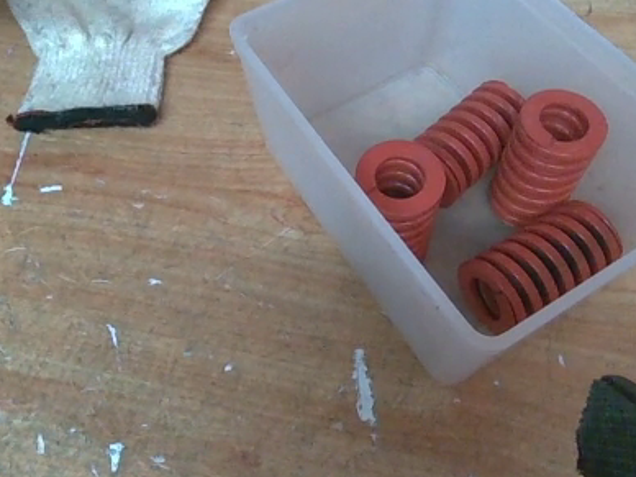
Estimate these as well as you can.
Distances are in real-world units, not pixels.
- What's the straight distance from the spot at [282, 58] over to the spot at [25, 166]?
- 5.1 inches.
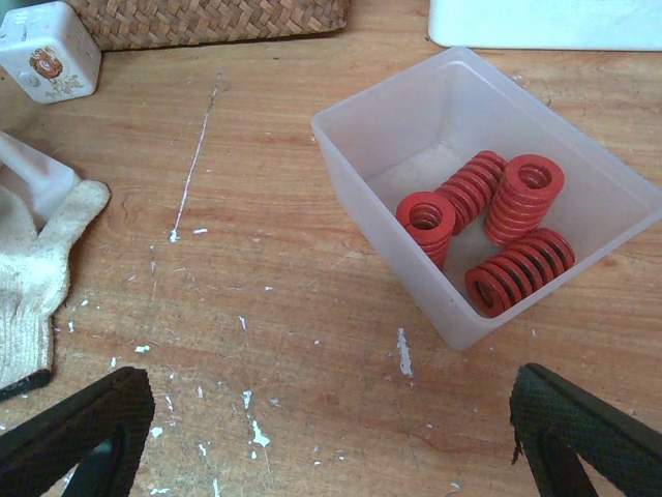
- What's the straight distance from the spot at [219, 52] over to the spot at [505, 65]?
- 10.1 inches.
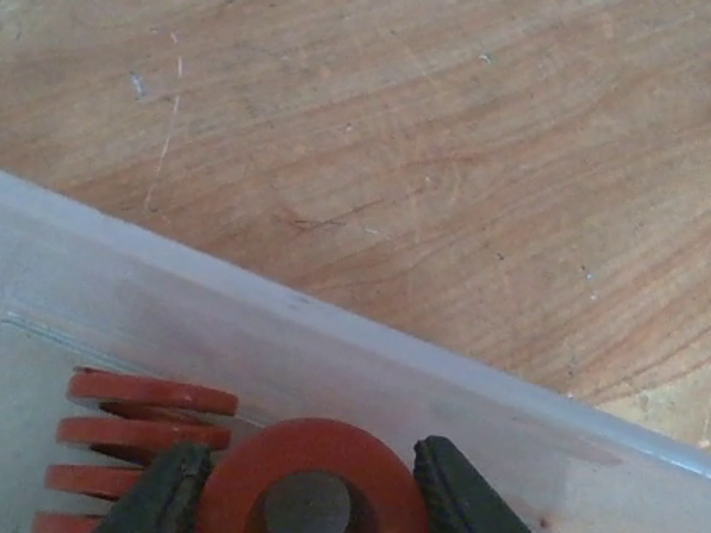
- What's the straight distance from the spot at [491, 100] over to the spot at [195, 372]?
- 3.9 inches.
